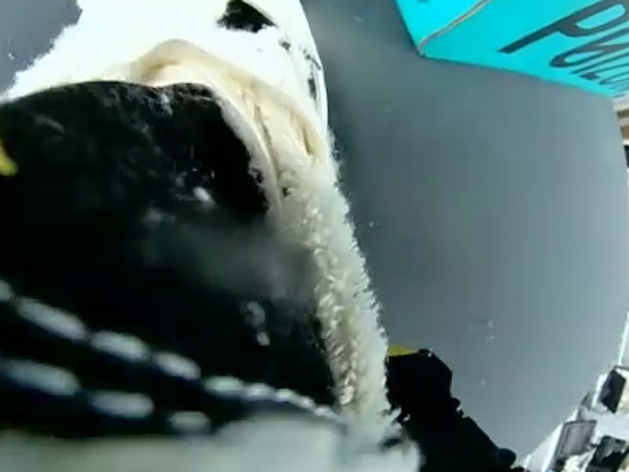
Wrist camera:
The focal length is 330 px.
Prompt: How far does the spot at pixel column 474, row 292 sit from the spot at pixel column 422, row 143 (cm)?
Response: 9.4 centimetres

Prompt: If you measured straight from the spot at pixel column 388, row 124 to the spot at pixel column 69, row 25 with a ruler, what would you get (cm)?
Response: 16.9 centimetres

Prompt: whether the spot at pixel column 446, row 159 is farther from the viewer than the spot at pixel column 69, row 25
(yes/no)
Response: Yes

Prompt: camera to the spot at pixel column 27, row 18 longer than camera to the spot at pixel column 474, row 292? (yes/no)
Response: No

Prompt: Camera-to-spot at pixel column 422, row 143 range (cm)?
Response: 16.6 centimetres

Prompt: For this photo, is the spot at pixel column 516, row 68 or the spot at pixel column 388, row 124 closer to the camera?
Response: The spot at pixel column 388, row 124

